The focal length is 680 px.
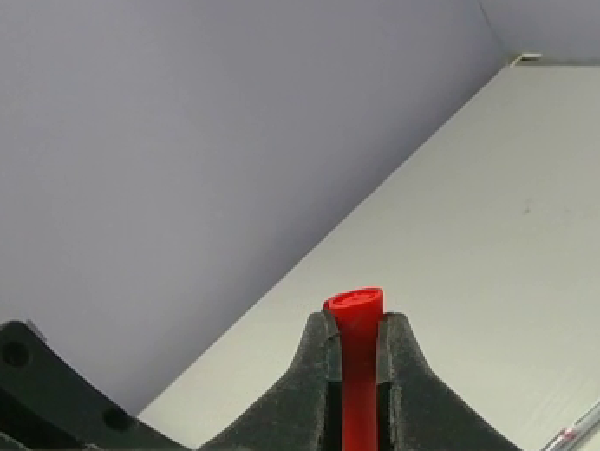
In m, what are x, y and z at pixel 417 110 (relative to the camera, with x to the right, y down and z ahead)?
(0.145, -0.142, 0.839)

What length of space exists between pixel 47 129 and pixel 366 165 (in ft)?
1.158

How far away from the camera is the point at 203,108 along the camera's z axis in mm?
726

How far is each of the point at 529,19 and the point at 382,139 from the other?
0.229 meters

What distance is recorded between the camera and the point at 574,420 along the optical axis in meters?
0.404

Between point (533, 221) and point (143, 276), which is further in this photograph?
point (143, 276)

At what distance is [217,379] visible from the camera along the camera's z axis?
68.1 centimetres

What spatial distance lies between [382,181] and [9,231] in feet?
1.358

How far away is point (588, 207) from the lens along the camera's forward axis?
1.805ft

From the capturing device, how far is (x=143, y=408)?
0.756 meters

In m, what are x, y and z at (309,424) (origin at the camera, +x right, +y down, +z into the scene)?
(0.001, 0.025, 0.085)

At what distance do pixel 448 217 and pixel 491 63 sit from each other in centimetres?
31.2

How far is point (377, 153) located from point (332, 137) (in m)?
0.064

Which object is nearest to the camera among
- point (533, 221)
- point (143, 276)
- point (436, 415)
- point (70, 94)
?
point (436, 415)

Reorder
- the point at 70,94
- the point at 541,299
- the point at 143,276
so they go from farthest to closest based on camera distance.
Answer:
the point at 143,276 → the point at 70,94 → the point at 541,299

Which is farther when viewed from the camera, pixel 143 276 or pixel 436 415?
pixel 143 276

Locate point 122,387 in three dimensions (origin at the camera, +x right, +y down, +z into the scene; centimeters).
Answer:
(-19.0, 17.5, 74.5)

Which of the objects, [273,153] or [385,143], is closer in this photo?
[273,153]

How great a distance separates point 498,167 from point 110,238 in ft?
1.311

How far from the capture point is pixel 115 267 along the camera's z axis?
0.718m

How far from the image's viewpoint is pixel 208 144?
735 millimetres

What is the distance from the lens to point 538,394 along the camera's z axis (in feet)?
1.426

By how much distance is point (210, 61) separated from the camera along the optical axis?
71.9 cm
